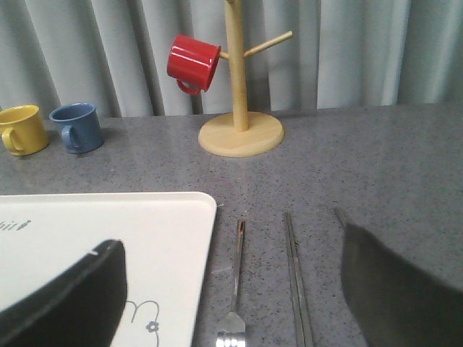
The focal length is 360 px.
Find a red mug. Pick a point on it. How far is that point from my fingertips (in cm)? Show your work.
Where the fingertips would meet: at (238, 262), depth ≈ 11.7 cm
Red mug: at (193, 58), depth ≈ 52.6 cm
Ahead = object depth − fingertip depth = 52.6 − 11.7 = 40.9 cm
Right of the fingertips ≈ -5.6 cm
Down from the fingertips ≈ -19.0 cm
Distance = √(ahead² + right² + down²) = √(40.9² + (-5.6)² + (-19.0)²) = 45.4 cm
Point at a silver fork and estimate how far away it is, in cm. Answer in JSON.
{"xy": [232, 325], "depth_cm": 32.1}
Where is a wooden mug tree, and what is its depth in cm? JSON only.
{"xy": [243, 133], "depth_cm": 60.1}
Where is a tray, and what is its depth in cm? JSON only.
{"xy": [48, 231], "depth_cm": 44.1}
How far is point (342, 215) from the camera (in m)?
0.43
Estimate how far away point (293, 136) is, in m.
0.60
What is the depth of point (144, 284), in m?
0.37
